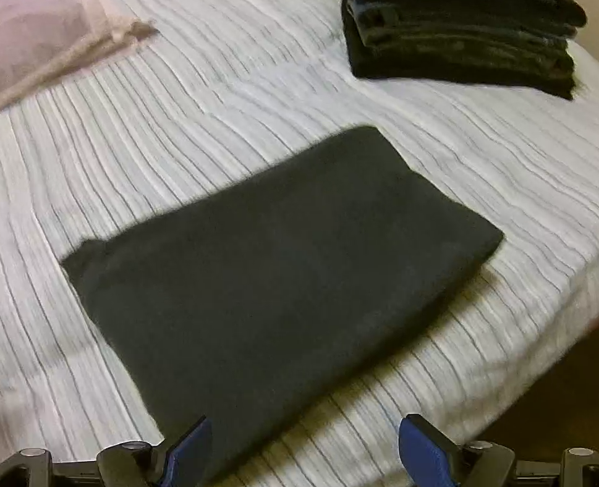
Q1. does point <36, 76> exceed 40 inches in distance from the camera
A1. no

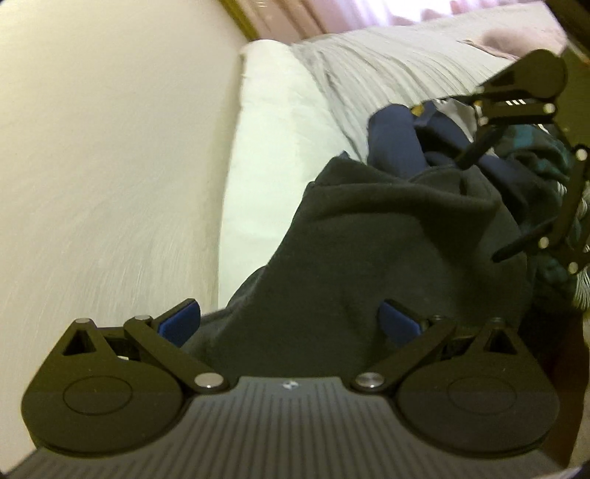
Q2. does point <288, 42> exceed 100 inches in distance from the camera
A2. no

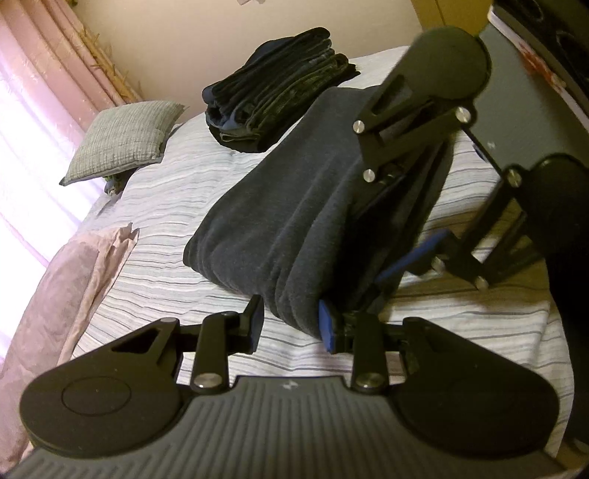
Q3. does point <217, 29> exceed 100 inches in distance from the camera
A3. no

